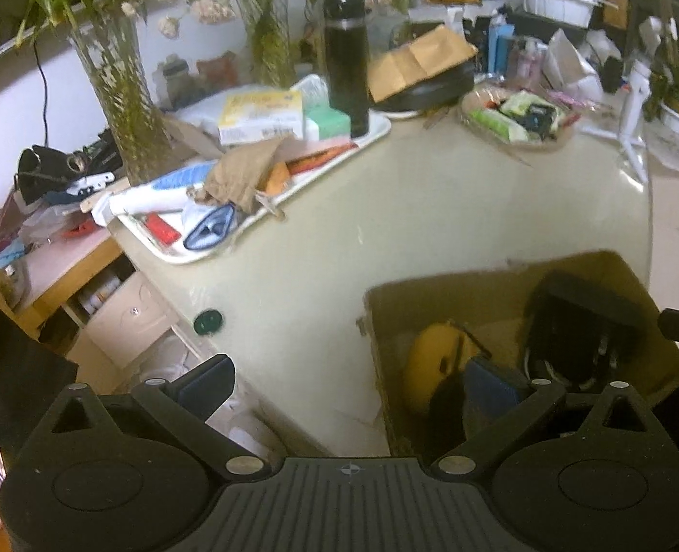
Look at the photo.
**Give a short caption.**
Gripper over a cluttered table

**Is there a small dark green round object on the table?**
Yes, there is one near the table's left edge.

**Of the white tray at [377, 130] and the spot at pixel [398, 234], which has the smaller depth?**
spot at pixel [398, 234]

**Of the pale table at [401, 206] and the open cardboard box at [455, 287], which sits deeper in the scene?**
pale table

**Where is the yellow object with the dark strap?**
It is inside the open box, next to a black object.

